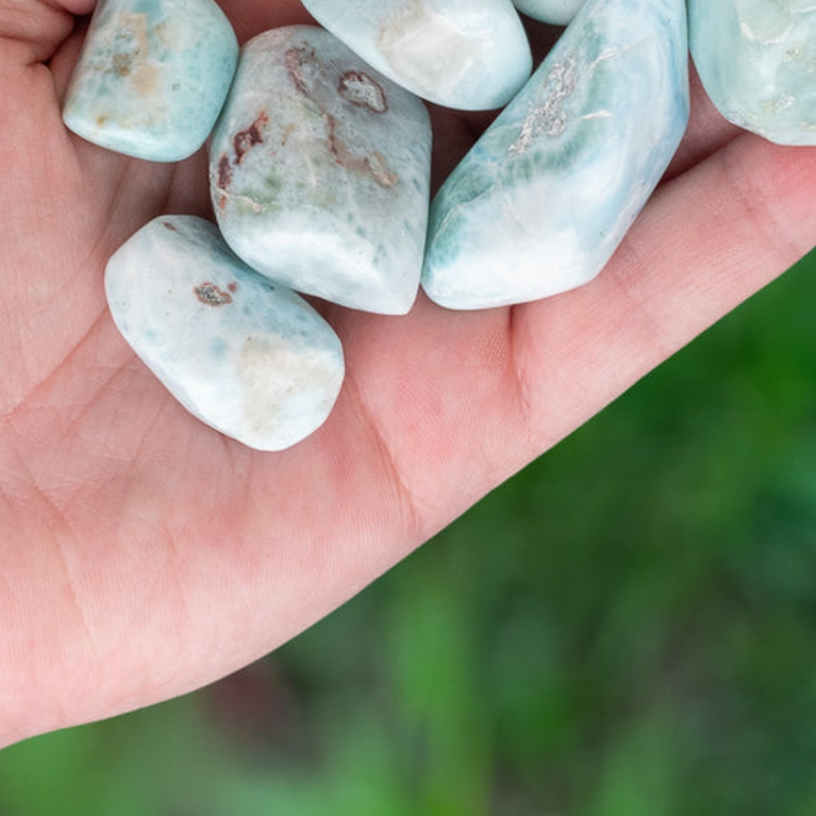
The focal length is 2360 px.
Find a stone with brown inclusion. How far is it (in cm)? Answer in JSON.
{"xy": [322, 171], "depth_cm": 25.9}
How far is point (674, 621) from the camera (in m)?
0.32
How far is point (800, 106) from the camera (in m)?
0.26
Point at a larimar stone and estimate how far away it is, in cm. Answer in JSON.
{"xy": [568, 151], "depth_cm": 25.6}
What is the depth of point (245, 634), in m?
0.26
